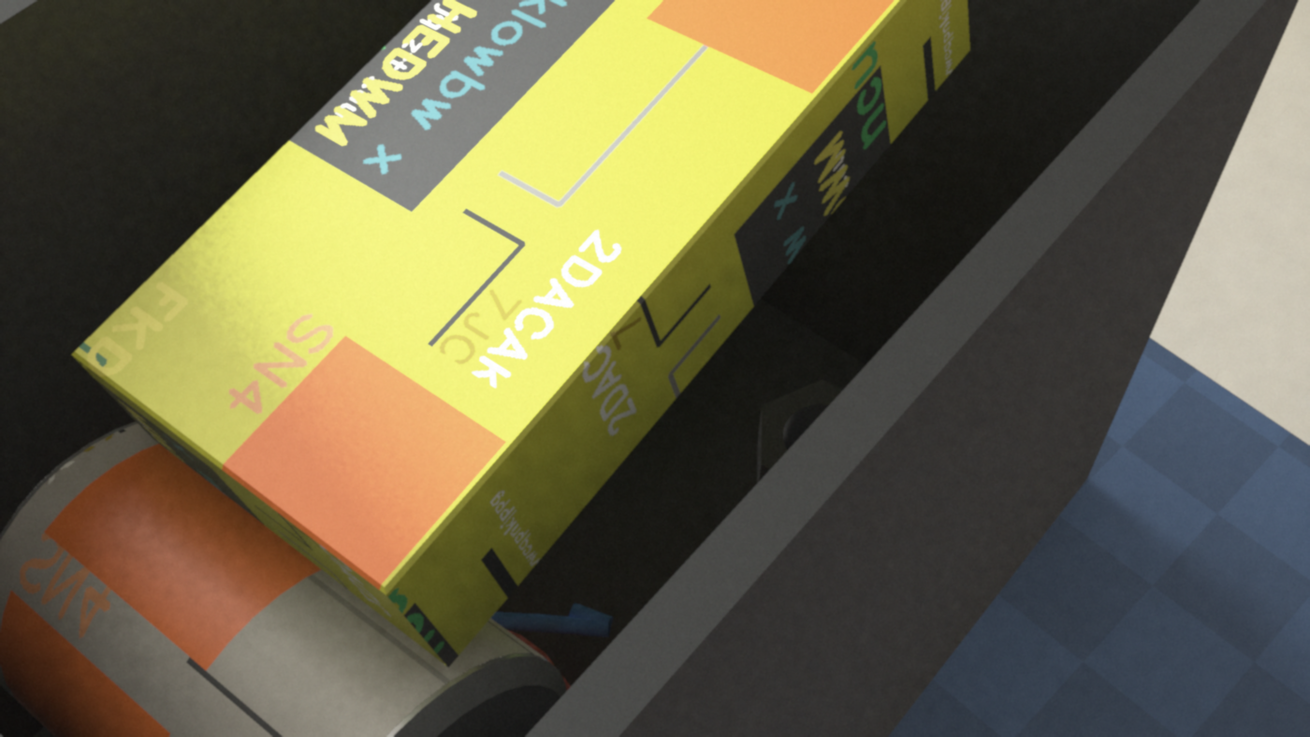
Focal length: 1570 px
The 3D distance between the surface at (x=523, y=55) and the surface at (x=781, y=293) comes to 9.0 in.
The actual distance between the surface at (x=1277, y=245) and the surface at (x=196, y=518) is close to 50.3 in.
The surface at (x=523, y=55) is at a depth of 12.7 in.
